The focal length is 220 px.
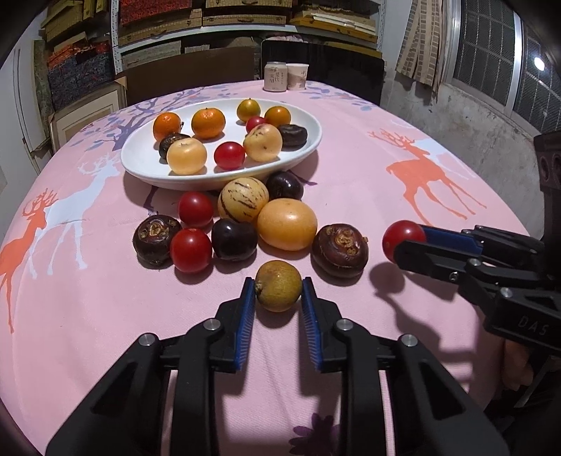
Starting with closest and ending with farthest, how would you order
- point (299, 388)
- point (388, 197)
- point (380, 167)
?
1. point (299, 388)
2. point (388, 197)
3. point (380, 167)

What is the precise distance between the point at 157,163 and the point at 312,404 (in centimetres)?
27.6

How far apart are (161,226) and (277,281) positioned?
9.6 centimetres

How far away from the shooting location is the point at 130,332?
10.6 cm

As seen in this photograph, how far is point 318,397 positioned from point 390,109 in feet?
6.455

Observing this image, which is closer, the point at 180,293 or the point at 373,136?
the point at 180,293

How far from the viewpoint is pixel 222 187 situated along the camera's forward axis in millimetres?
176

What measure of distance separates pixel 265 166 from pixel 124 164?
0.148m

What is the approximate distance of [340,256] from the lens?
0.443 ft

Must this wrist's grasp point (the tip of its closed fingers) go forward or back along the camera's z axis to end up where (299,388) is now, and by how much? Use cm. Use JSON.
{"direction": "back", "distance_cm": 3.7}

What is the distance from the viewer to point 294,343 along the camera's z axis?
113 millimetres

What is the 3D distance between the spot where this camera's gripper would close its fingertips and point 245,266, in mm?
31

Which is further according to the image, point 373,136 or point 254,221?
point 373,136

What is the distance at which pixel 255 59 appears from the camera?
105.9 cm

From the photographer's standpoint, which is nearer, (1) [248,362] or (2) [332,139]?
(1) [248,362]

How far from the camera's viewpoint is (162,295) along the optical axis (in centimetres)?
12.8

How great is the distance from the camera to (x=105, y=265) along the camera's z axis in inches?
5.33

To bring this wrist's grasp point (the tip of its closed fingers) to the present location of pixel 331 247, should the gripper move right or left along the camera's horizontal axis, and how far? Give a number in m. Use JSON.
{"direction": "right", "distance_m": 0.036}

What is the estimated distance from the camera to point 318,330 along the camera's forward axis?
0.255ft

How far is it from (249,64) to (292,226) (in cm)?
142.1

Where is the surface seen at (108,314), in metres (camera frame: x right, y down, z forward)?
(-0.120, 0.059, 0.110)

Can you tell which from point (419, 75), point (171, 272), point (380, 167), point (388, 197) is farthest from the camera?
point (419, 75)

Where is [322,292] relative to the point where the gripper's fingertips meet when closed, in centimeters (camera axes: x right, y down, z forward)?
(3.0, 0.6, 0.7)

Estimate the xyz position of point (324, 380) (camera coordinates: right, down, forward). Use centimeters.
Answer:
(2.6, 8.3, 9.7)

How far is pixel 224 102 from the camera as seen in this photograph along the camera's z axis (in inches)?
12.75

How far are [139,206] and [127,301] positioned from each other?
0.345ft

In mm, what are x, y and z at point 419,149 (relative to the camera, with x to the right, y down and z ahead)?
(264, -152, 316)
